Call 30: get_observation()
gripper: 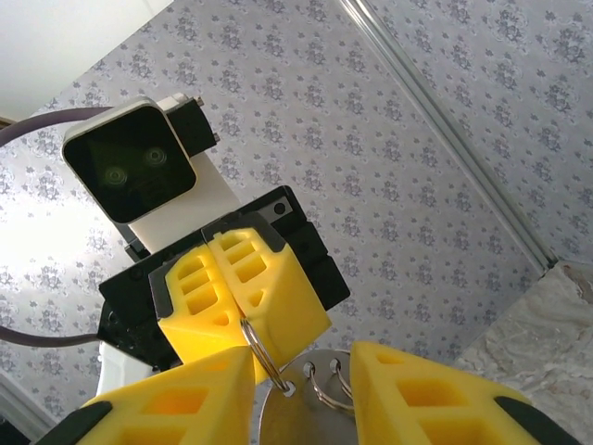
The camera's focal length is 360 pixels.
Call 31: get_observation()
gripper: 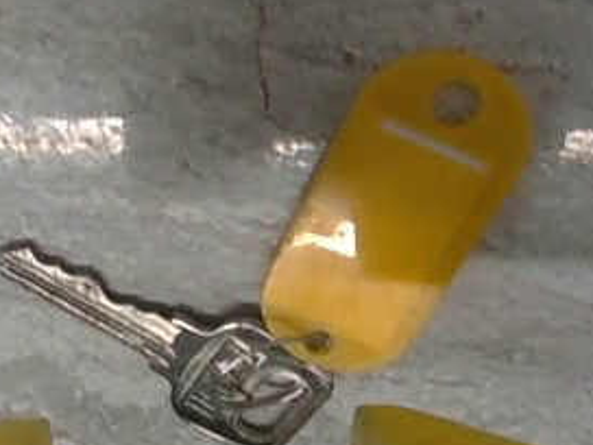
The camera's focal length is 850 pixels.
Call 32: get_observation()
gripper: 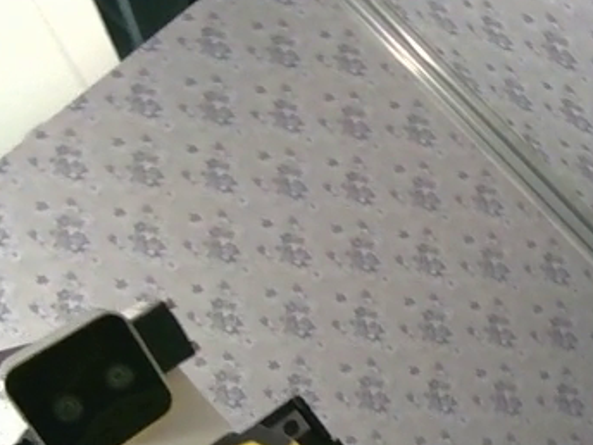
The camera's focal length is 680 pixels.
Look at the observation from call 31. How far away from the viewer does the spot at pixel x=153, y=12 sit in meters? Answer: 0.104 m.
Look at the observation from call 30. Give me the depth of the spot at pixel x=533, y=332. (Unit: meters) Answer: 0.685 m.
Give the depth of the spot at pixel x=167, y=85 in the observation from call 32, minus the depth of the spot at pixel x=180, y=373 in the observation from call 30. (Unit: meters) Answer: 0.814 m.
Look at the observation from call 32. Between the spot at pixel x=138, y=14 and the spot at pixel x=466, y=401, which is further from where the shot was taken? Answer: The spot at pixel x=138, y=14.
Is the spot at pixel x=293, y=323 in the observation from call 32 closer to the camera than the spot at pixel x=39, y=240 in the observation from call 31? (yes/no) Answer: No.
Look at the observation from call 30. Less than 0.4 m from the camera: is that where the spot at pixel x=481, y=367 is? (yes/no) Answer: No.
